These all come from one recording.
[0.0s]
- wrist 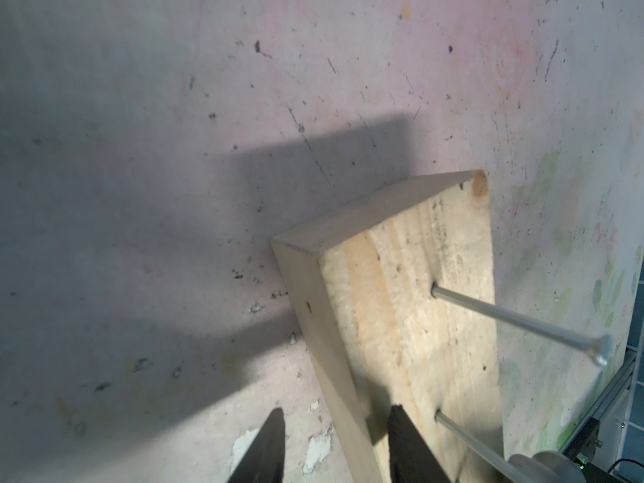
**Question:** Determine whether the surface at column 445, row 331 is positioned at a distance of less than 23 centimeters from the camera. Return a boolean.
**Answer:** True

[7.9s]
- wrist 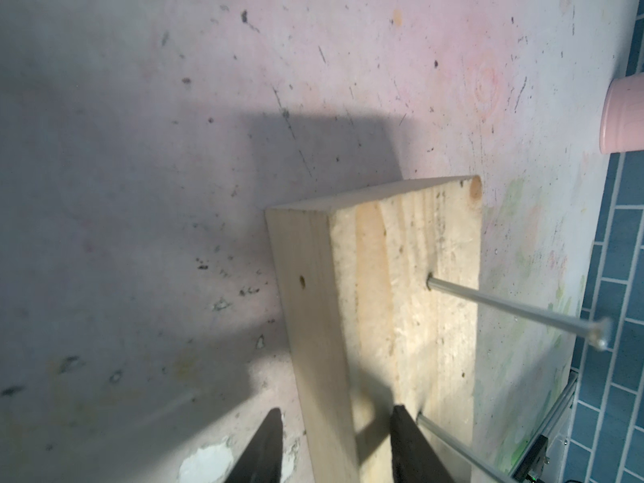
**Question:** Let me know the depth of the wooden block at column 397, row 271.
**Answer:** 8.4 centimeters

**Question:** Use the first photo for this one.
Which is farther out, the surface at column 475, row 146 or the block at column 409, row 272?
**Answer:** The surface at column 475, row 146

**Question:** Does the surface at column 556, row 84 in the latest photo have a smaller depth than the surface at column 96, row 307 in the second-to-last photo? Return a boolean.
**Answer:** False

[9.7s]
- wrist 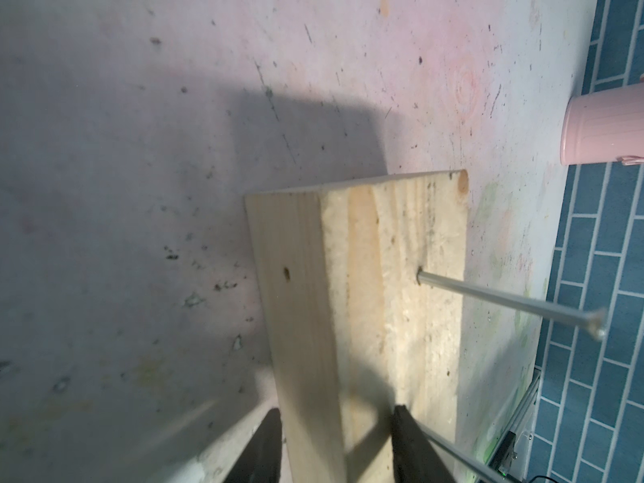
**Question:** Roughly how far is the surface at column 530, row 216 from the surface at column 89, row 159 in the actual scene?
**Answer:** 41.5 centimeters

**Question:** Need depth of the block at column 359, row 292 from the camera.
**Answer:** 7.4 centimeters

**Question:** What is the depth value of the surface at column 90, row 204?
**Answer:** 6.7 centimeters

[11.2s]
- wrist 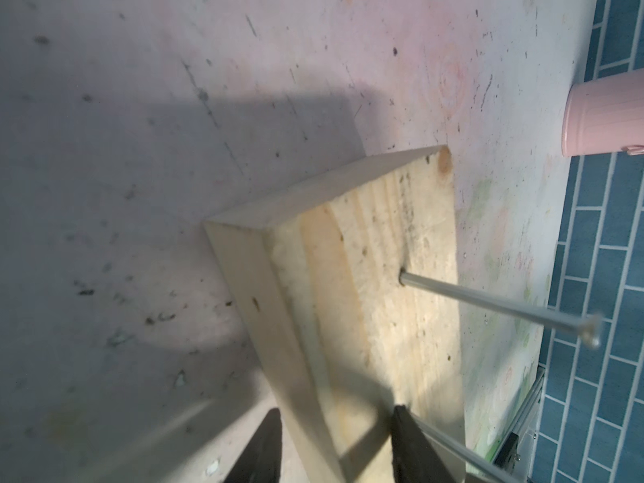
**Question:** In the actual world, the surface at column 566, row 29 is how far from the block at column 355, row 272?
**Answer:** 43.4 centimeters

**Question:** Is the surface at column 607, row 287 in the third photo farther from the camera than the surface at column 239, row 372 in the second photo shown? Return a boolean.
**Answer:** True

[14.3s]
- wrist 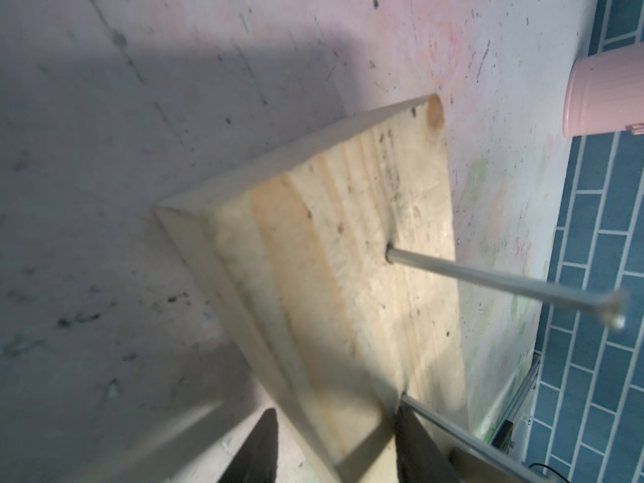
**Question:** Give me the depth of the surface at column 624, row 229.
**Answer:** 43.0 centimeters

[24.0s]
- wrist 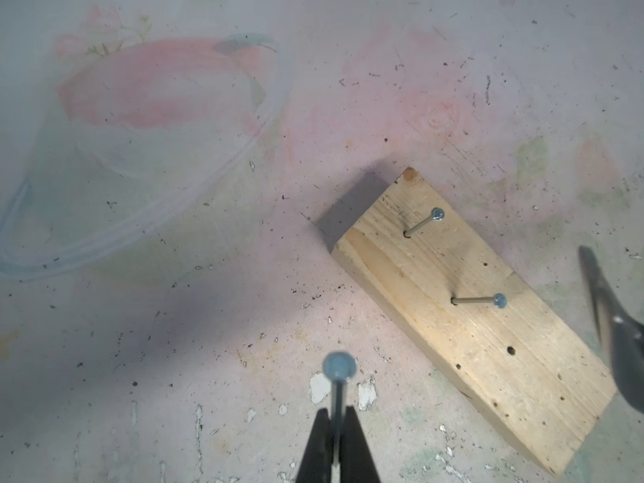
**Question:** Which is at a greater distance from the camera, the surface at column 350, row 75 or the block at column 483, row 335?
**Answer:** The surface at column 350, row 75

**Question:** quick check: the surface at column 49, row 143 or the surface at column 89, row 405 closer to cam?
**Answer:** The surface at column 89, row 405

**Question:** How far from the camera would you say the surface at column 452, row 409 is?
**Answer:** 19.7 centimeters

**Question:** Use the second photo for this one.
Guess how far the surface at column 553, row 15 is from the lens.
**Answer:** 22.0 centimeters

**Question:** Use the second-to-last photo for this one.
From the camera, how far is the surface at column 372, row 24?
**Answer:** 11.4 centimeters

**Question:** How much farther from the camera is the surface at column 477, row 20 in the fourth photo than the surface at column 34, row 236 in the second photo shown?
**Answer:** 11.0 centimeters

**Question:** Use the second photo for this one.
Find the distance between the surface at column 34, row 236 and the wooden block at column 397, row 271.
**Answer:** 9.3 centimeters

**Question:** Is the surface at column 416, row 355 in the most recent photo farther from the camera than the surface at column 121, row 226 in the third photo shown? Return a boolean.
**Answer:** True

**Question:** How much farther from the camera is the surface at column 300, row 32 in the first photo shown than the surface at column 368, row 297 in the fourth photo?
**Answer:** 2.4 centimeters

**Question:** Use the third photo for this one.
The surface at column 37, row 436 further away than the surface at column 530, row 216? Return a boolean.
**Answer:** False

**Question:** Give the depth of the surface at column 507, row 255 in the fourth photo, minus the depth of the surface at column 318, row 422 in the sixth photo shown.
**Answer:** 20.0 centimeters

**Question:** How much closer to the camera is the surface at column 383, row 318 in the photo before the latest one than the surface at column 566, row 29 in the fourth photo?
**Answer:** 23.5 centimeters

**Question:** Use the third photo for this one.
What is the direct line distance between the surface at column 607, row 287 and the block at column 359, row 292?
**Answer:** 65.7 centimeters

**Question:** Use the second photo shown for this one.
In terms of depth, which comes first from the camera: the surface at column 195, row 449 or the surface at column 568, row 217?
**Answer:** The surface at column 195, row 449

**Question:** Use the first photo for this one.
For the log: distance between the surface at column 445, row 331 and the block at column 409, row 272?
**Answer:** 3.3 centimeters

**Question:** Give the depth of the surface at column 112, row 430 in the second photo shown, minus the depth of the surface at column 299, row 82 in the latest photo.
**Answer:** -17.0 centimeters

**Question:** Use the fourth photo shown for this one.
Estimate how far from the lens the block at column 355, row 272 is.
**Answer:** 7.4 centimeters

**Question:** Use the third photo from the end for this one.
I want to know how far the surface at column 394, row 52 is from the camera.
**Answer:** 13.0 centimeters

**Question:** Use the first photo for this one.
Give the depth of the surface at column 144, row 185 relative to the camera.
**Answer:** 8.5 centimeters

